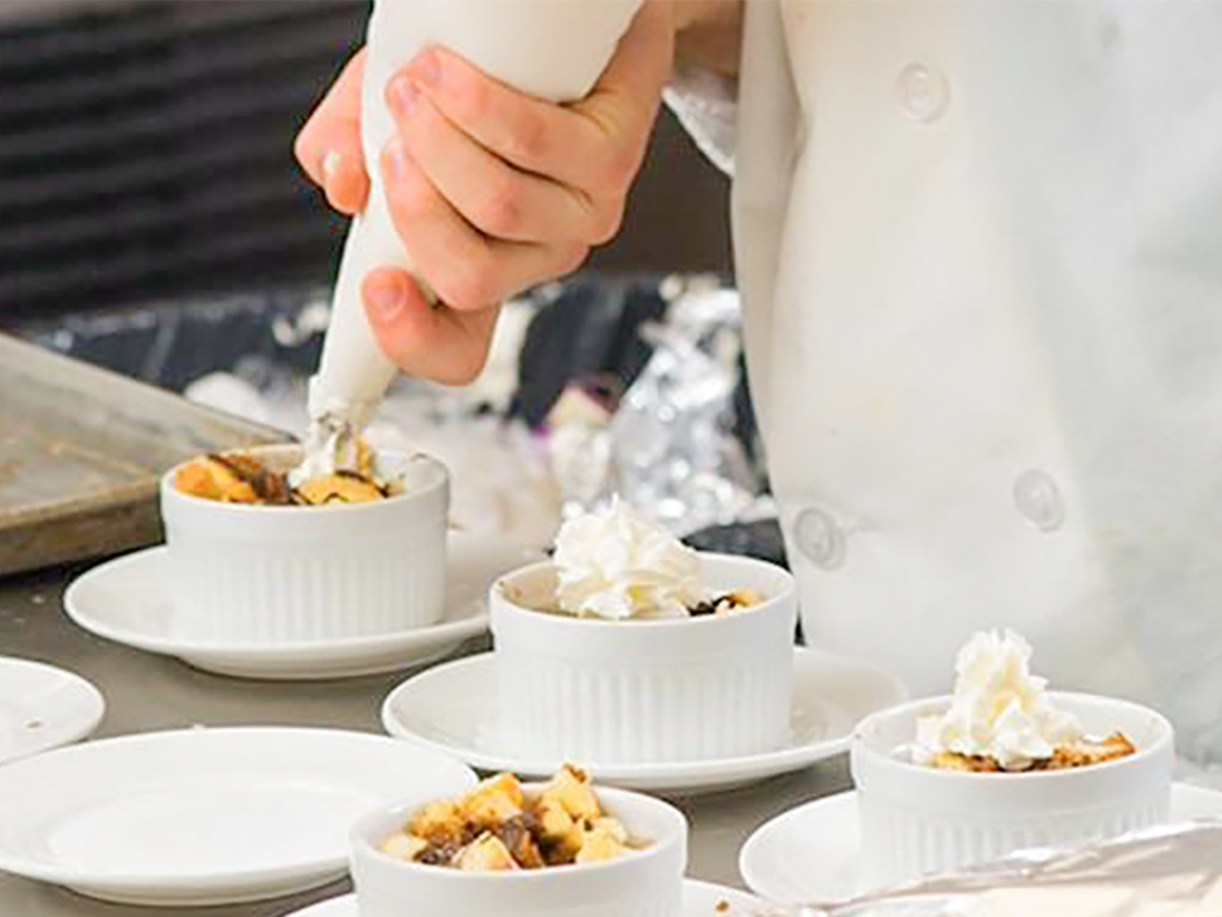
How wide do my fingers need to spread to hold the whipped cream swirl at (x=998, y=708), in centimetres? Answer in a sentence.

A grasp on the whipped cream swirl at (x=998, y=708) requires a jaw opening of about 3.8 cm.

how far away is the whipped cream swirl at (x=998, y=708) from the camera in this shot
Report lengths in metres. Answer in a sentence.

Relative to the camera, the whipped cream swirl at (x=998, y=708) sits at a depth of 1.244 m.

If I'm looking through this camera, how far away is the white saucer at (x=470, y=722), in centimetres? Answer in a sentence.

From the viewpoint of this photo, the white saucer at (x=470, y=722) is 140.9 cm away.

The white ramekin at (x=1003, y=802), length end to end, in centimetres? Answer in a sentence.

The true length of the white ramekin at (x=1003, y=802), not its pixel size, is 8.5 cm.

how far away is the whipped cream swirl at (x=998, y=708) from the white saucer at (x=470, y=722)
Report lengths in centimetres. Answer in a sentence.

The direct distance between the white saucer at (x=470, y=722) and the whipped cream swirl at (x=998, y=708) works out to 22.3 cm.

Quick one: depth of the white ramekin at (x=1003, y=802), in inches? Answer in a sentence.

In camera coordinates, the white ramekin at (x=1003, y=802) has a depth of 48.3 in.

